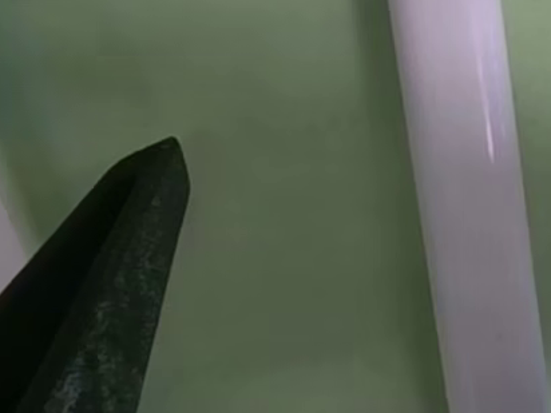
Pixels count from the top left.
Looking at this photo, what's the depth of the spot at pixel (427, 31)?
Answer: The depth is 11.5 centimetres.
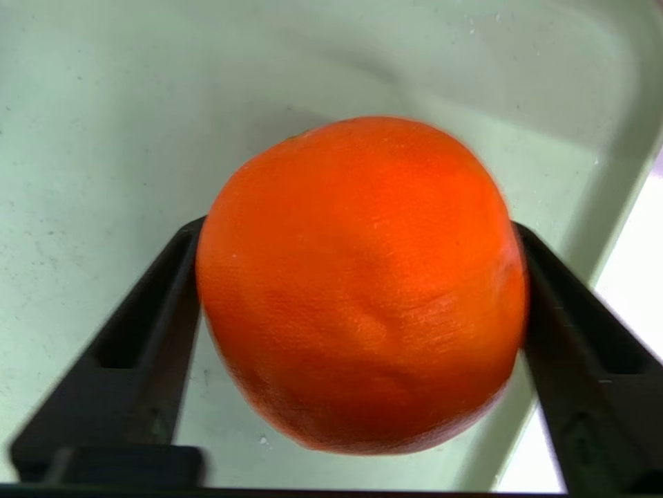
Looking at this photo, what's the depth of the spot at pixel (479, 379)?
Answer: The depth is 8.0 centimetres.
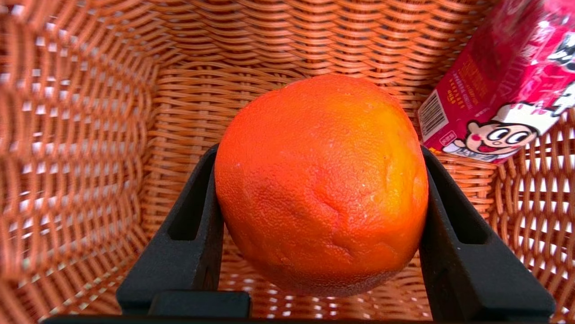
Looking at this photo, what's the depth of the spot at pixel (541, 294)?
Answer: The depth is 6.4 centimetres.
